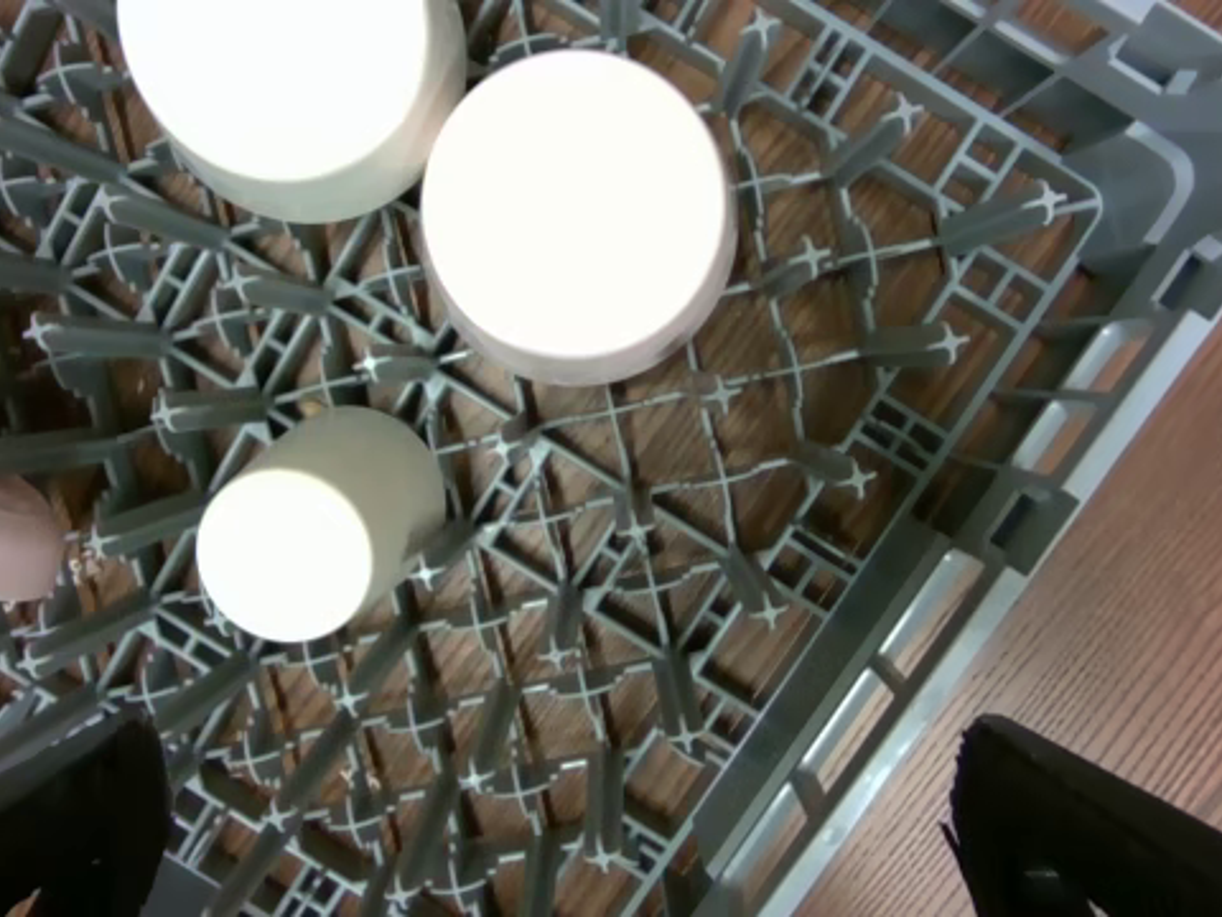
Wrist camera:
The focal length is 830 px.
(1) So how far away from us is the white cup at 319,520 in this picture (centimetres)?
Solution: 25.7 centimetres
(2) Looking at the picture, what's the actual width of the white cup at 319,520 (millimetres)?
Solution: 59 millimetres
